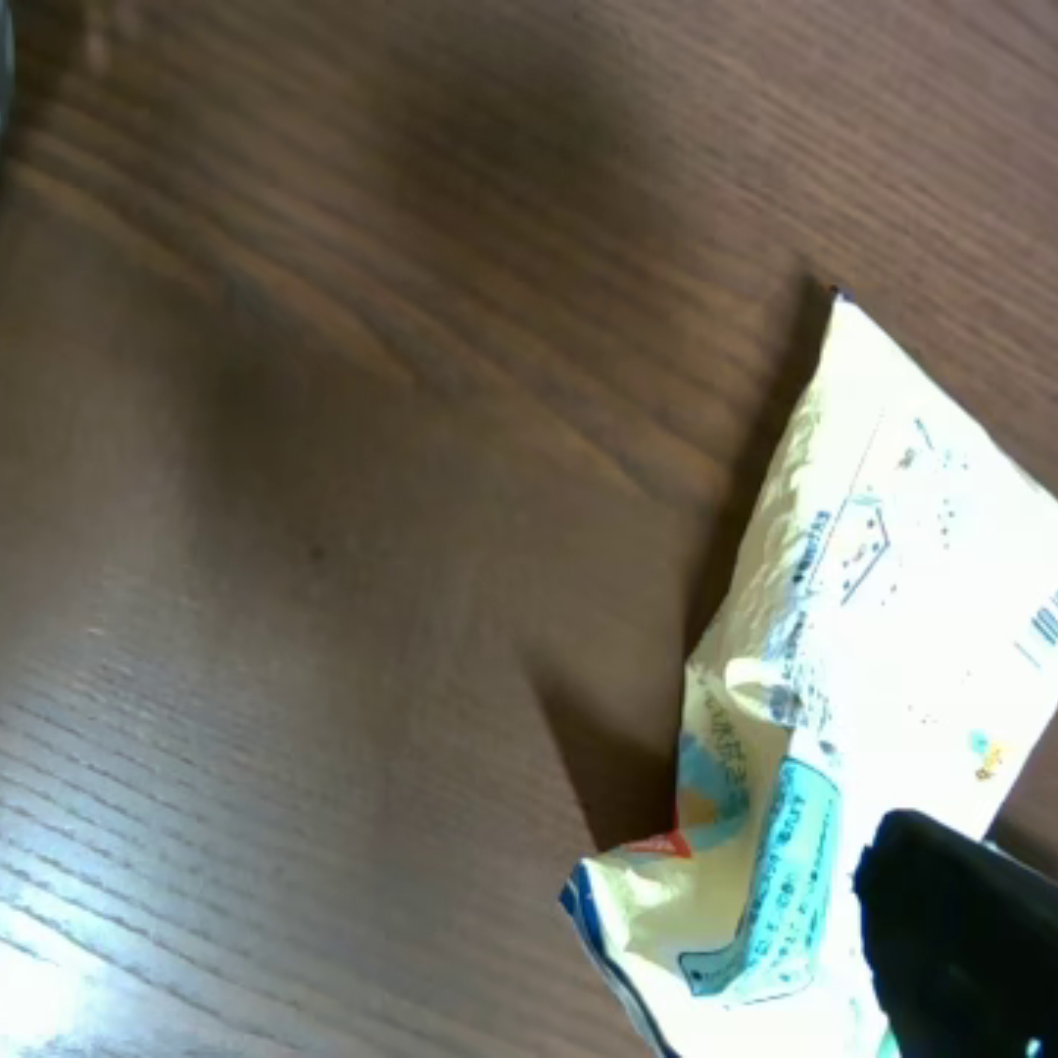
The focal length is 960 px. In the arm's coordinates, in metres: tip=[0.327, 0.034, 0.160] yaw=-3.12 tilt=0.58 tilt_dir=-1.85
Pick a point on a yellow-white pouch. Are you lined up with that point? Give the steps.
Yellow-white pouch: pixel (886, 630)
Going straight down, the gripper lands at: (266, 707)
Offset right in the picture ≈ 0.155 m
Offset up in the picture ≈ 0.023 m
Picture right, in the arm's axes = (cos(yaw), sin(yaw)) = (cos(-3.12), sin(-3.12)) = (-1.000, -0.022)
Picture up, in the arm's axes = (-sin(yaw), cos(yaw)) = (0.022, -1.000)
Move = offset right × picture right + offset up × picture up = 0.155 × (-1.000, -0.022) + 0.023 × (0.022, -1.000) = (-0.154, -0.026) m
New position = tip + move = (0.327, 0.034) + (-0.154, -0.026) = (0.173, 0.008) m
Length of the move = √((-0.154)² + (-0.026)²) = 0.156 m
Lined up (within 0.02 m)? 0.156 ≥ 0.02, so no
